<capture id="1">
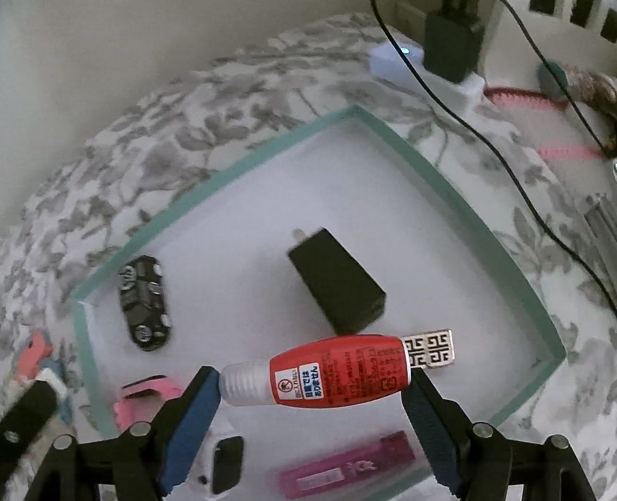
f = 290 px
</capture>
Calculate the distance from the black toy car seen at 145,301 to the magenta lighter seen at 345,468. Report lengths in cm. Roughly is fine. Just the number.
17
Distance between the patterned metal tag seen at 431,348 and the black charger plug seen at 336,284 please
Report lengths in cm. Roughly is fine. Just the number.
6
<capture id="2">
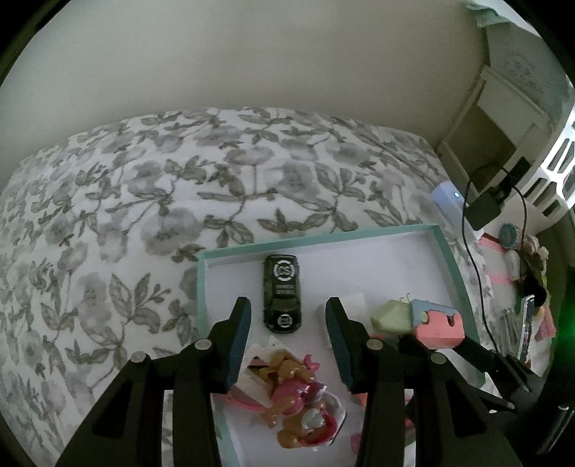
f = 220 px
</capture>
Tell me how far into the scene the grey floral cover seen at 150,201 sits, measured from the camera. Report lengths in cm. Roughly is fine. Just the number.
23
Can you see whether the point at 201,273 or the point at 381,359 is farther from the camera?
point at 201,273
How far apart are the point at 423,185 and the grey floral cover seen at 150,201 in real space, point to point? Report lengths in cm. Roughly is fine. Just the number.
42
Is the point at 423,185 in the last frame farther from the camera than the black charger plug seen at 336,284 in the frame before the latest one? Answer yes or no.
Yes
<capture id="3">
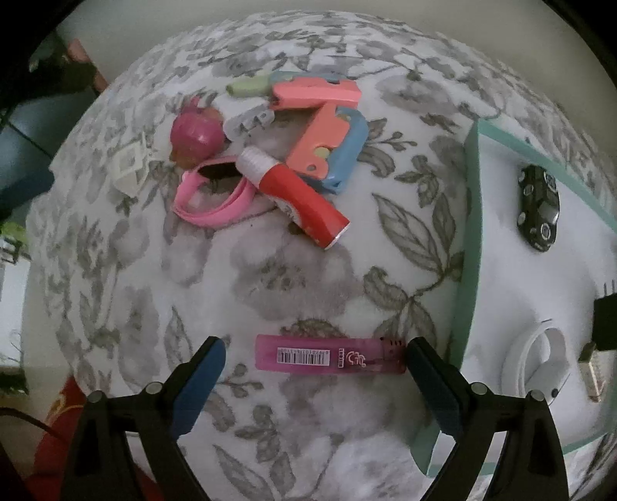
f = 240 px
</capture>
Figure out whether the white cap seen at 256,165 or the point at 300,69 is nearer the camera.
white cap seen at 256,165
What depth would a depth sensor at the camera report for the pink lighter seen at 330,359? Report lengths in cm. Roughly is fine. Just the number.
11
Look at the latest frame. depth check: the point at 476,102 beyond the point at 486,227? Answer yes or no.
Yes
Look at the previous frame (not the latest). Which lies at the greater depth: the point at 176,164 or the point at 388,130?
point at 388,130
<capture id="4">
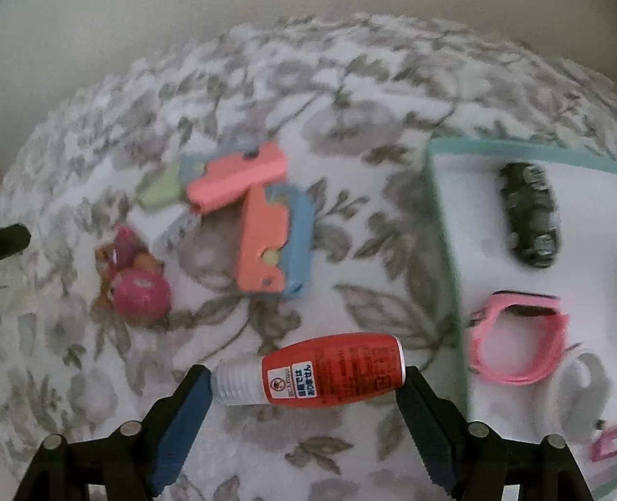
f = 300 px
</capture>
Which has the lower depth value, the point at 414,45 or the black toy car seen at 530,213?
black toy car seen at 530,213
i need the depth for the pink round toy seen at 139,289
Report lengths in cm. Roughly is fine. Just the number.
15
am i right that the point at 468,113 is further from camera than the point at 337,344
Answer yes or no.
Yes
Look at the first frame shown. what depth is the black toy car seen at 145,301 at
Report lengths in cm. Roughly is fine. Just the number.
18
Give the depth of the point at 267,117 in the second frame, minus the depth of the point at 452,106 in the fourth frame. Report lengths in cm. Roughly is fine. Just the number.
14
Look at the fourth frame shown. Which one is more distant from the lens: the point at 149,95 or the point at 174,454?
point at 149,95
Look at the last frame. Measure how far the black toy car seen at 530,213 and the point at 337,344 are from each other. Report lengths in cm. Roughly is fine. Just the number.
14
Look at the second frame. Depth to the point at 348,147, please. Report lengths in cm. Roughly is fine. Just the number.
33
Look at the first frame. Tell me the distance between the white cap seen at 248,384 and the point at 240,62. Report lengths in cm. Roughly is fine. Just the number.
40
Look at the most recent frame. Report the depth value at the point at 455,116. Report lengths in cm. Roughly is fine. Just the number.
21
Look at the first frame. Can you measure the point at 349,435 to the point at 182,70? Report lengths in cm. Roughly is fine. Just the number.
51
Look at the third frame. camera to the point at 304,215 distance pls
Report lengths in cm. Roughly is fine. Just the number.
12
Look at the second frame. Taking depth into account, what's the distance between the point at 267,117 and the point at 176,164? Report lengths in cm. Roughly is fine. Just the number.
18
